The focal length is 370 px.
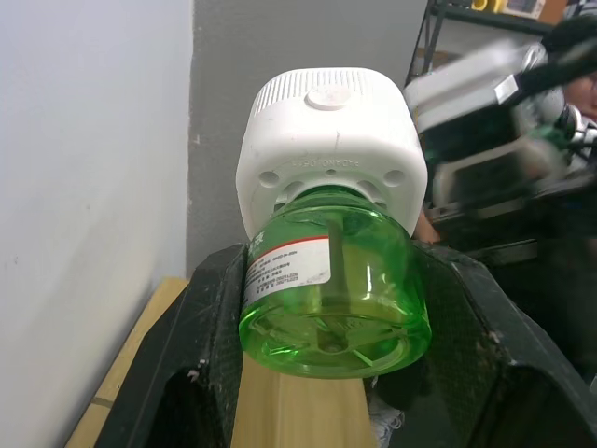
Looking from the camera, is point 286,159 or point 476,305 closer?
point 476,305

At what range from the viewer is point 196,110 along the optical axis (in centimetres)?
65.2

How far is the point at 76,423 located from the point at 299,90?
17.47 inches

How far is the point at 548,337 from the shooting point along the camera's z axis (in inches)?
2.41

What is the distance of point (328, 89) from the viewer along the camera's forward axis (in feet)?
0.33

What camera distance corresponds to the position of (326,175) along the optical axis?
0.318 feet

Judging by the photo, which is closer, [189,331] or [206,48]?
[189,331]

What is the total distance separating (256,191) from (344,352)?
1.83 inches

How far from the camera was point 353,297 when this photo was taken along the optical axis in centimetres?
7.0

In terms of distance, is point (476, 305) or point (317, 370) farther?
point (317, 370)

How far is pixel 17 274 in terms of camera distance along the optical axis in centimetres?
27.6

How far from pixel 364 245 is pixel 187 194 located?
689 millimetres

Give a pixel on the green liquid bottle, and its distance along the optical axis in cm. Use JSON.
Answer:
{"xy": [332, 286], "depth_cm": 7.2}

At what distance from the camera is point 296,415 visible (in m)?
0.40

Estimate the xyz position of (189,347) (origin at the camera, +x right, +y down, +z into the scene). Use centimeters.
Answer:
(-1.7, 2.1, 6.0)

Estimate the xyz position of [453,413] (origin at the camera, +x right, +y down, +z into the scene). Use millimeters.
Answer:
(30, 37, 70)

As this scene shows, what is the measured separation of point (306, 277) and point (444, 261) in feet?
0.09

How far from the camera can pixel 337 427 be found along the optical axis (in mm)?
394
